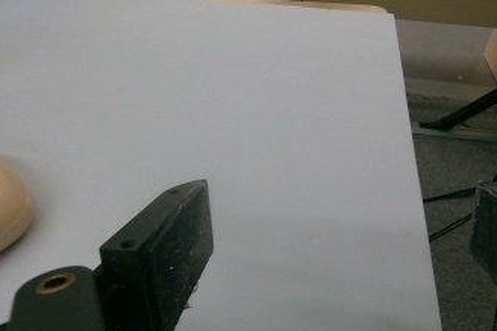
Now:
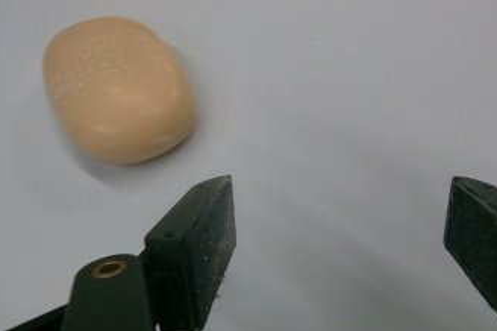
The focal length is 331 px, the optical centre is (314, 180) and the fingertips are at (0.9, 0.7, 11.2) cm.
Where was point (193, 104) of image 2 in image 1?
[26, 195]
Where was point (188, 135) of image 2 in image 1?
[28, 232]
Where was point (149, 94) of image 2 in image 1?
out of view
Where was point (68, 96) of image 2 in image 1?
out of view
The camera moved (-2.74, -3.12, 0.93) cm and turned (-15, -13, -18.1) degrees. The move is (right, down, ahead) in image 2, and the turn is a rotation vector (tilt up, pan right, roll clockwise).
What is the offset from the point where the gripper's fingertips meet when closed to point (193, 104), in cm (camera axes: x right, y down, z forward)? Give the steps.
In image 1: (26, 195)
Lens distortion: small
Corrected for the turn = (26, 195) rotated by (15, 13, 18.1) degrees = (147, 41)
Shift in y = 41 - 104 = -63 px
Pixels from centre = 41 - 180 = -139 px
Depth = (focal length * move down - pixels from centre * move ahead) / shift = (331 * (-3.12) - (-139) * 0.93) / (-63) = (-1032.72 - (-129.27)) / (-63) = -903.45 / (-63) = 14.3 cm
Right of the camera = (x - centre x) * depth / focal length = (193 - 314) * 14.3 / 331 = -5.2 cm
Down from the camera = (y - centre y) * depth / focal length = (104 - 180) * 14.3 / 331 = -3.3 cm
Offset = (right, down, depth) - fingertips = (-5.2, -3.3, 14.3) - (0.9, 0.7, 11.2) = (-6.1, -4.0, 3.1) cm
Between the fingers? no
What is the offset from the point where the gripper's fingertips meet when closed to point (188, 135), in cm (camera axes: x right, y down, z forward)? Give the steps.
In image 1: (28, 232)
Lens distortion: small
Corrected for the turn = (28, 232) rotated by (15, 13, 18.1) degrees = (144, 75)
Shift in y = 75 - 135 = -60 px
Pixels from centre = 75 - 180 = -105 px
Depth = (focal length * move down - pixels from centre * move ahead) / shift = (331 * (-3.12) - (-105) * 0.93) / (-60) = (-1032.72 - (-97.65)) / (-60) = -935.07 / (-60) = 15.6 cm
Right of the camera = (x - centre x) * depth / focal length = (188 - 314) * 15.6 / 331 = -5.9 cm
Down from the camera = (y - centre y) * depth / focal length = (135 - 180) * 15.6 / 331 = -2.1 cm
Offset = (right, down, depth) - fingertips = (-5.9, -2.1, 15.6) - (0.9, 0.7, 11.2) = (-6.8, -2.8, 4.4) cm
Between the fingers? no
